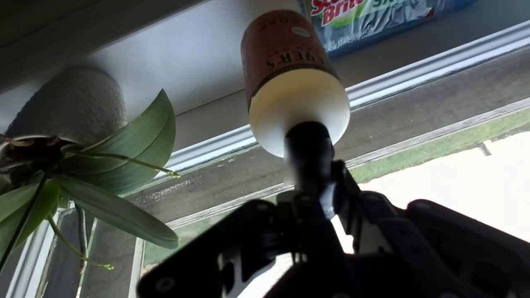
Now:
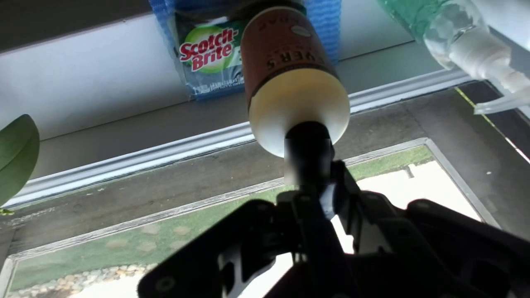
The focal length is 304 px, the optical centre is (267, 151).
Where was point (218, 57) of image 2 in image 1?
[351, 5]
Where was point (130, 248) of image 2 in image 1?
hidden
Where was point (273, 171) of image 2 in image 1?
[391, 136]
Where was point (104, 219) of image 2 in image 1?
[222, 195]
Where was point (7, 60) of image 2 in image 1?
[146, 35]
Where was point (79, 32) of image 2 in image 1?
out of view
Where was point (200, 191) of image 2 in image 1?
hidden
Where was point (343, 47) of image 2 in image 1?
out of view
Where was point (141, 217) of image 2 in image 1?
[255, 192]
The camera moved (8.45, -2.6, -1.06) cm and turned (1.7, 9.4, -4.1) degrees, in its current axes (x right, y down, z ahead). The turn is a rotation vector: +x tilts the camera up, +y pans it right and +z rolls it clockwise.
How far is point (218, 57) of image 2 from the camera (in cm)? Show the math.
In image 1: (351, 5)
Lens distortion: small
Without the rotation = (351, 5) rotated by (-1.7, -9.4, 4.1) degrees = (308, 25)
Parallax in x = 308 - 218 = 90 px
Pixels from centre = 308 - 267 = 41 px
Depth = (focal length × move right - pixels from centre × move ahead) / parallax = (304 × 8.45 - 41 × (-1.06)) / 90 = (2568.8 - (-43.46)) / 90 = 2612.26 / 90 = 29.0 cm
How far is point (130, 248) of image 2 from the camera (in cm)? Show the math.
In image 1: hidden, so can't triangulate
Depth by eye ≈ 40.9 cm
